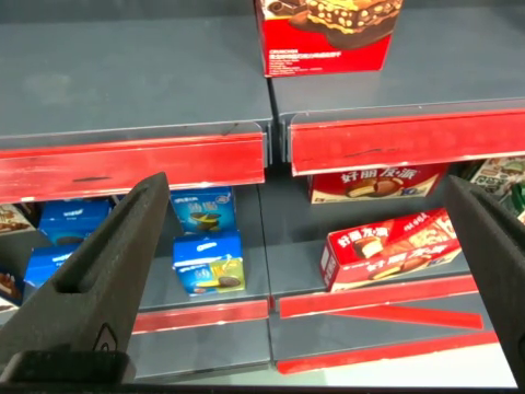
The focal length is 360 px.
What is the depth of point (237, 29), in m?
0.326
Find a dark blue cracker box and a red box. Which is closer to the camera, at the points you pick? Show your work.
Dark blue cracker box: pixel (208, 257), depth ≈ 53.0 cm
Red box: pixel (324, 36), depth ≈ 26.5 cm
Comparison: 26.5 < 53.0
Closer: red box
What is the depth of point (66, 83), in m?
0.283
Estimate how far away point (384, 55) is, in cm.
28.4
